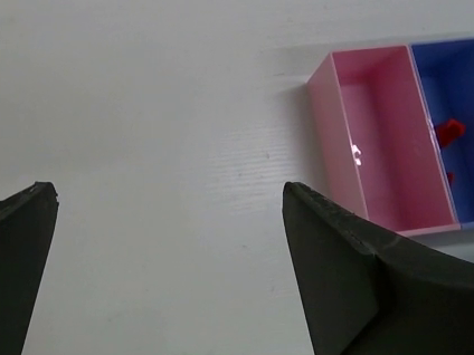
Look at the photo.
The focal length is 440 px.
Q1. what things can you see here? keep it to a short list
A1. gripper fingers, pink box, blue box, red objects, pale table

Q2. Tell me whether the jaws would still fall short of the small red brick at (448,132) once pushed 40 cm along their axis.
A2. Nope

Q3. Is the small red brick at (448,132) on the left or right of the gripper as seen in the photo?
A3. Right

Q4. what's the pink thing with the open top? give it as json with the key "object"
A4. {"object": "box"}

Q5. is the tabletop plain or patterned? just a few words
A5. mostly plain

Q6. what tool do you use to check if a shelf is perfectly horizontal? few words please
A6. a spirit level

